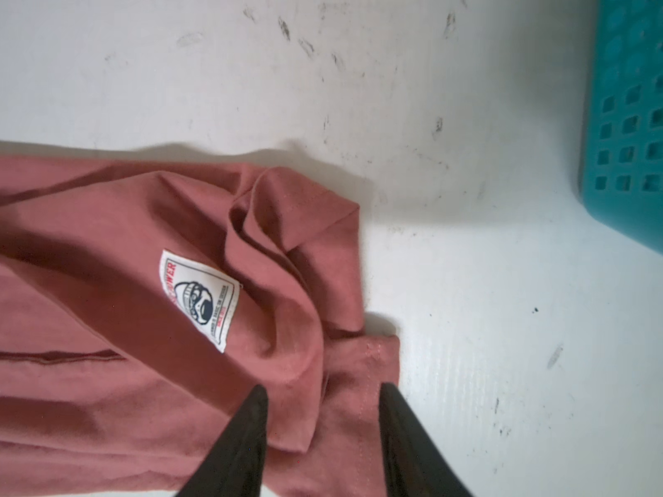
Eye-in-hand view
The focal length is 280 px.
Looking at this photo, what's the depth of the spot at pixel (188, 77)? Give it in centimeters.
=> 13.8
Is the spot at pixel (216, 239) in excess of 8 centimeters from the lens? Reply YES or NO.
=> YES
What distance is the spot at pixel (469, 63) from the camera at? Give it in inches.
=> 5.4
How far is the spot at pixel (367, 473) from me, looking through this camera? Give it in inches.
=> 6.9
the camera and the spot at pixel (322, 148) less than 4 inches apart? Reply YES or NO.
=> NO
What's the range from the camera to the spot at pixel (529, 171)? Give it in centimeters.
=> 14.6
